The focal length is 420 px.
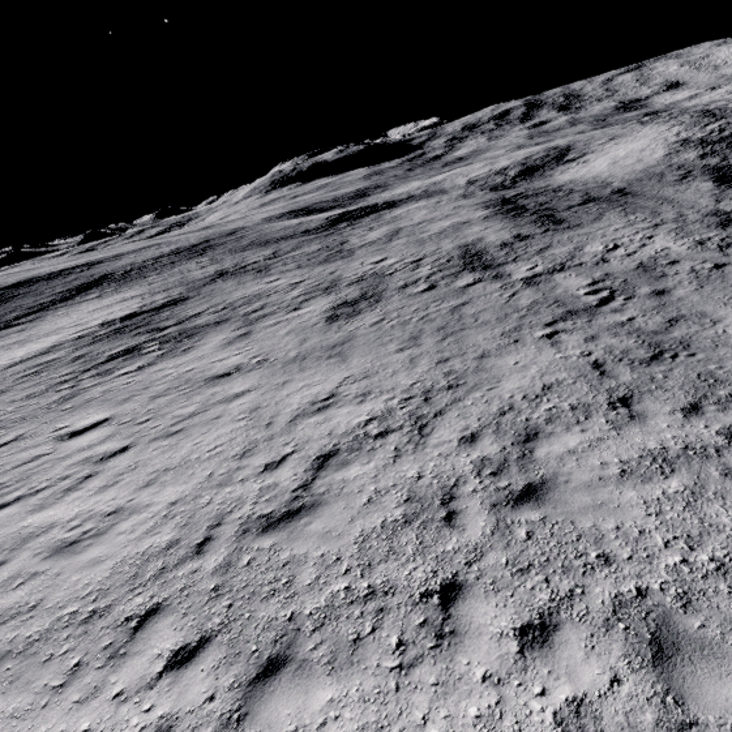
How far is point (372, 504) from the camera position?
7.24 metres

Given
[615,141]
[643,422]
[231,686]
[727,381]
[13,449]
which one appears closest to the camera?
[231,686]

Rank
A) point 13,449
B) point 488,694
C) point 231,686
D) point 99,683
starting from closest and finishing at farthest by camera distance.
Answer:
point 488,694 → point 231,686 → point 99,683 → point 13,449

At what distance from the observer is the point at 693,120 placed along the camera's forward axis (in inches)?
1841

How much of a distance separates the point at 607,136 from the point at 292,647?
67.3 meters

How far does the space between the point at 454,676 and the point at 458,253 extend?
23025 millimetres

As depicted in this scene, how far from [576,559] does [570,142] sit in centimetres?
6797

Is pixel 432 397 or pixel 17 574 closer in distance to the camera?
pixel 17 574

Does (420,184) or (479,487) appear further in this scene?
(420,184)

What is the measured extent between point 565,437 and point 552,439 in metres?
0.23

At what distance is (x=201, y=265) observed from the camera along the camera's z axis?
41493 millimetres

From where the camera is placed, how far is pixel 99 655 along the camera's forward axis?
538cm

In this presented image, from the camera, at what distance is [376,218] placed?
149 feet

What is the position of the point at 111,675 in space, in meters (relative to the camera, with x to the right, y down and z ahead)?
(-3.09, 3.73, 5.10)

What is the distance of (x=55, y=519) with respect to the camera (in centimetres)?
866

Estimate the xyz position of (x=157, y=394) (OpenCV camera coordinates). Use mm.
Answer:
(-7618, 1018, 14948)

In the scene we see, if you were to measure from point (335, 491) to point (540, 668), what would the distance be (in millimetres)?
4152

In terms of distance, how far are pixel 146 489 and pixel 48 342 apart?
25362 mm

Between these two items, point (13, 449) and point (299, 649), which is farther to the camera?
point (13, 449)

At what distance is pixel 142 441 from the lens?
1146 centimetres

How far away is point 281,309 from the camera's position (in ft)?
73.5

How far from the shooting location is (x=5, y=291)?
49.5m

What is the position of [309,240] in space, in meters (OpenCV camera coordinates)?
(-5.69, -12.63, 41.16)
